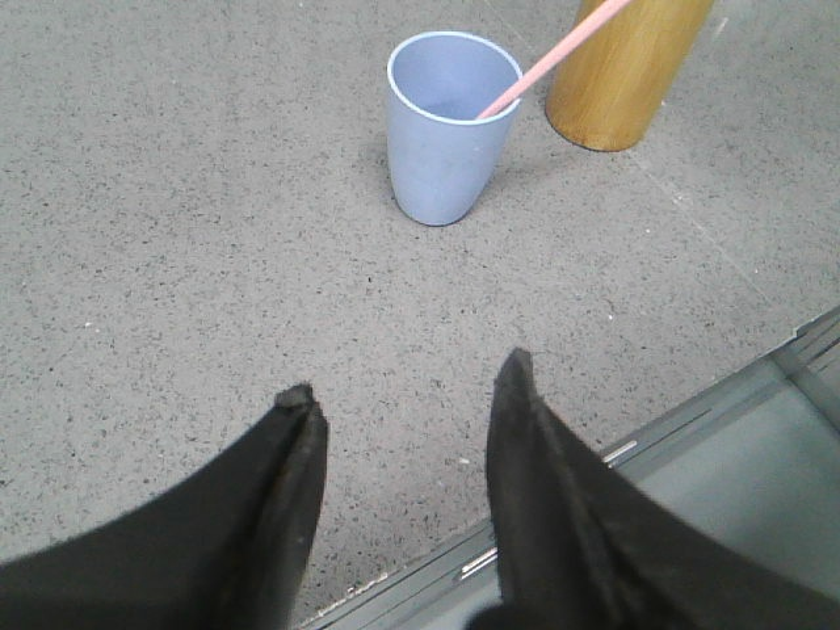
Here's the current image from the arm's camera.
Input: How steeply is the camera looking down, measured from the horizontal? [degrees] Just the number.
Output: 58
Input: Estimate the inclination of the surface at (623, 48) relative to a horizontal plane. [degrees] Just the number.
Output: 87
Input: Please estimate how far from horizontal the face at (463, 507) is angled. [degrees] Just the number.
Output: 0
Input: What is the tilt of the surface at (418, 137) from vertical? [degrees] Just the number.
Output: 7
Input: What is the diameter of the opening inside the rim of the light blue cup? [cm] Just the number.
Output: 7.3
